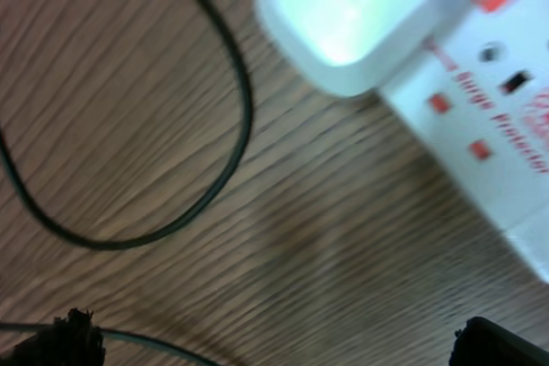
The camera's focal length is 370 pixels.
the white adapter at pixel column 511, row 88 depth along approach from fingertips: 2 inches
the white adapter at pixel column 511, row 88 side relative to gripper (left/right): right
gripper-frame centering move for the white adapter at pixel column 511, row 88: right: 3 inches, up: 2 inches
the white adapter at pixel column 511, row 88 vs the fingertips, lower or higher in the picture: higher
